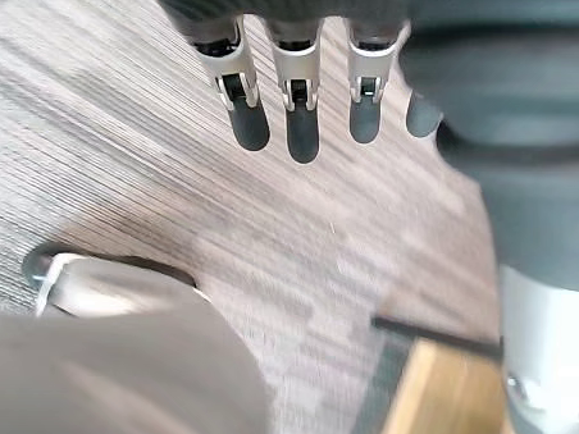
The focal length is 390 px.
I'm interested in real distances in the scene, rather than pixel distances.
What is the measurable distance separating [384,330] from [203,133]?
16.06 inches

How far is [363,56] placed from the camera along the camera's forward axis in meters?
0.124

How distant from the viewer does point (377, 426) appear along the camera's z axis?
61.6cm

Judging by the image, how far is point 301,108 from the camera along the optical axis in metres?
0.150

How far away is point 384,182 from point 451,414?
362 millimetres

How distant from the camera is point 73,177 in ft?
1.616

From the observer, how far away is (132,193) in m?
0.514

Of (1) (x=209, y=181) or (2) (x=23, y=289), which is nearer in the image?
(2) (x=23, y=289)

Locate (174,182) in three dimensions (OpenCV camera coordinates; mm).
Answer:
(-151, -47, 532)

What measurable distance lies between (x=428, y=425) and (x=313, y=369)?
0.572 feet

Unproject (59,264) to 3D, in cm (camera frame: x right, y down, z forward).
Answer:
(-25.6, 5.2, 46.5)

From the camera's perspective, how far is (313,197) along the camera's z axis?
609 millimetres

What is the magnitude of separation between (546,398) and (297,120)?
0.396ft

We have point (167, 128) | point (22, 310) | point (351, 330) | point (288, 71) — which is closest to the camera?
point (288, 71)

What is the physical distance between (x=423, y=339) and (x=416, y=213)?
0.241 m

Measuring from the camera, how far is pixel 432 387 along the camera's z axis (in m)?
0.525

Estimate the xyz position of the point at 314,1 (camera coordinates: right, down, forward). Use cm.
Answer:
(0.5, -4.3, 7.5)

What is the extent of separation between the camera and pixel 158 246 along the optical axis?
0.519m

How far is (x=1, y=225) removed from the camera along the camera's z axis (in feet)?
1.530

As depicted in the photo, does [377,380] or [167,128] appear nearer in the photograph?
[167,128]

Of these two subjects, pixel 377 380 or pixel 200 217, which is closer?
pixel 200 217

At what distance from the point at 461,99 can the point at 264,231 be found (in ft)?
1.733

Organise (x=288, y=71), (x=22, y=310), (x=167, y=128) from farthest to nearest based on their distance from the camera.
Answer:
(x=167, y=128), (x=22, y=310), (x=288, y=71)
